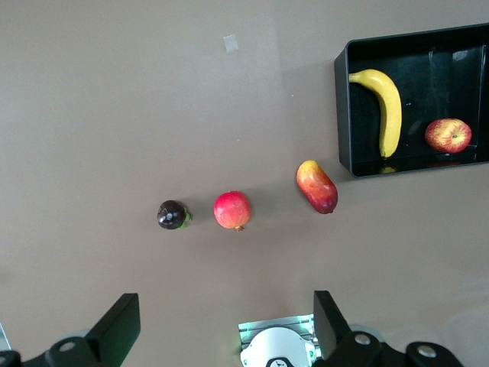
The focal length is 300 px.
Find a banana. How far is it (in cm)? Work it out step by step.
Position in the image: (391, 106)
Endpoints: (367, 69), (398, 143)
Size in pixels = sqrt((398 - 367)^2 + (143 - 69)^2) = 80 px
Real size ≈ 15.9 cm
Distance from the camera = focal length * real size / size in pixels = 300 * 15.9 / 80 = 59.6 cm
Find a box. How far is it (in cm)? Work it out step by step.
Position in the image: (341, 115)
Endpoints: (407, 34), (423, 170)
Size in pixels = sqrt((423 - 407)^2 + (170 - 34)^2) = 137 px
Real size ≈ 24.8 cm
Distance from the camera = focal length * real size / size in pixels = 300 * 24.8 / 137 = 54.3 cm
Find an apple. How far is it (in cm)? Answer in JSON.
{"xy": [447, 134], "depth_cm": 56.9}
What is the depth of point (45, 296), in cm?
71.8
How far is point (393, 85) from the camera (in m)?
0.575
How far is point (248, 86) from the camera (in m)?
0.606
